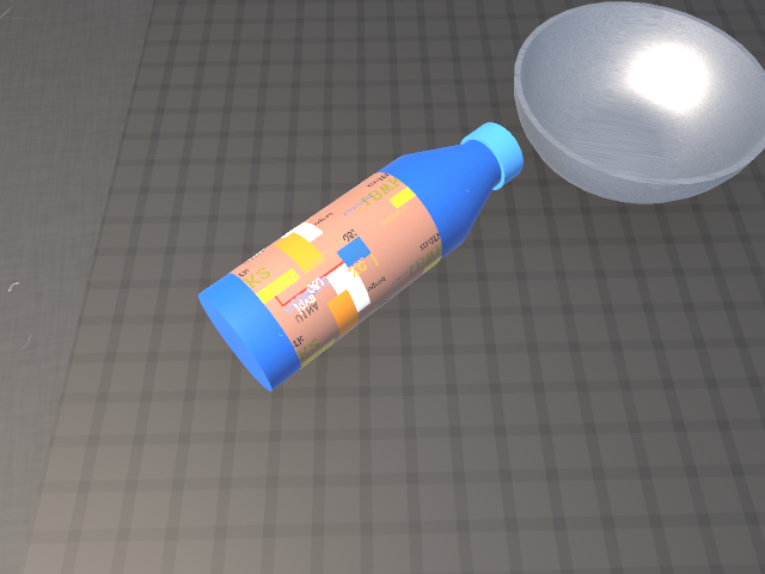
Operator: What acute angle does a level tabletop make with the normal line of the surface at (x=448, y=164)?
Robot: approximately 69 deg
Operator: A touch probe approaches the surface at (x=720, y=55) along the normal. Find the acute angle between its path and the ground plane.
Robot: approximately 13 deg
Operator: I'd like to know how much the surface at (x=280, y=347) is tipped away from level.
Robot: approximately 56 deg
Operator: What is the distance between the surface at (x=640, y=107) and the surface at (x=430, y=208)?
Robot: approximately 16 cm
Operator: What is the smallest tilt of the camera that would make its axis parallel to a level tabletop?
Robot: approximately 60 deg
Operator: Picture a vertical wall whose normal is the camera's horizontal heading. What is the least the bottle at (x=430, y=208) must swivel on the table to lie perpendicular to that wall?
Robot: approximately 49 deg
